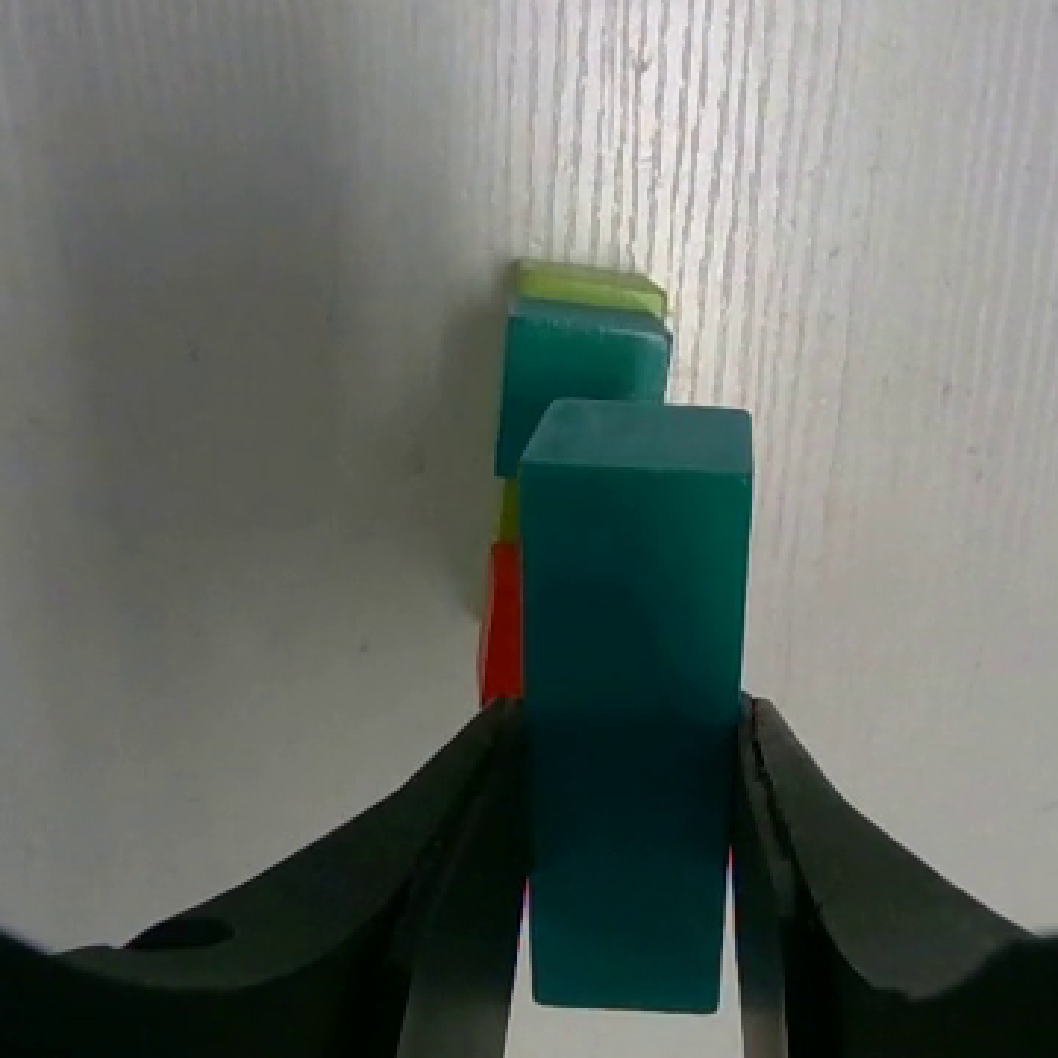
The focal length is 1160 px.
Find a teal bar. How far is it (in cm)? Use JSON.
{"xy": [633, 489], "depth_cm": 12.4}
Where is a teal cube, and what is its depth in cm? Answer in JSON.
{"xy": [568, 351], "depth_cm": 17.5}
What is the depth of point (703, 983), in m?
0.150
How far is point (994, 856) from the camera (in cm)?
28.9
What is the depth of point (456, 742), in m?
0.124
